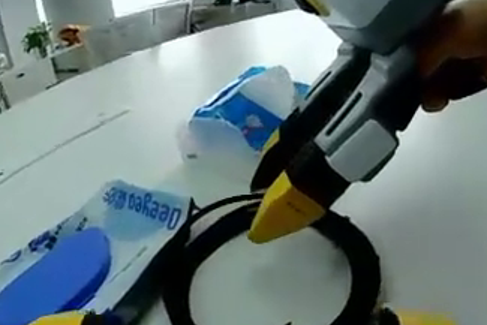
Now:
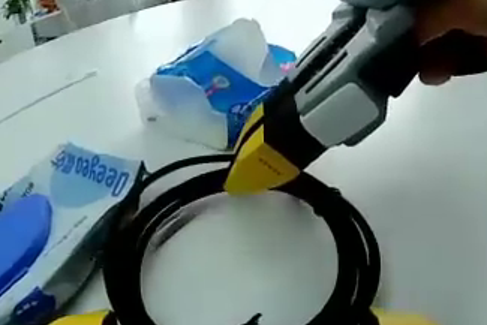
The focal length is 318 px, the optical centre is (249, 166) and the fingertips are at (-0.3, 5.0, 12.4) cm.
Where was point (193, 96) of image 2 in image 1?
[230, 136]
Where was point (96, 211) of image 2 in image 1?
[155, 243]
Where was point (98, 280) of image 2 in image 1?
[158, 302]
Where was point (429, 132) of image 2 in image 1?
[440, 152]
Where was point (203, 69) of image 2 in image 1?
[236, 110]
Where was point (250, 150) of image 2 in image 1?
[279, 194]
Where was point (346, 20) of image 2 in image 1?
[349, 58]
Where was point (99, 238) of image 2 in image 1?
[159, 267]
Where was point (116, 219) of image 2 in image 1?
[172, 250]
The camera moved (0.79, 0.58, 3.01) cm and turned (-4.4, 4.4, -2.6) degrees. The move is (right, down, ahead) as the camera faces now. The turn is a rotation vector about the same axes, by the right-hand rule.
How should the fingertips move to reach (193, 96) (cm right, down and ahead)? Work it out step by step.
In image 1: (230, 136)
Lens distortion: too large to triangulate
Depth ~ 22.8 cm
Right of the camera ~ -4.2 cm
Down from the camera ~ -5.1 cm
Offset = (right, down, depth) - fingertips = (-4.2, -5.1, 22.8) - (-0.3, 5.0, 12.4) = (-3.9, -10.1, 10.4) cm
Would the fingertips close on that exact spot? no
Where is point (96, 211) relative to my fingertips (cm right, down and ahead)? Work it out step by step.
In image 1: (155, 243)
Lens distortion: too large to triangulate
Depth ~ 16.3 cm
Right of the camera ~ -8.6 cm
Down from the camera ~ 2.6 cm
Offset = (right, down, depth) - fingertips = (-8.6, 2.6, 16.3) - (-0.3, 5.0, 12.4) = (-8.3, -2.4, 3.9) cm
Would the fingertips close on that exact spot? no
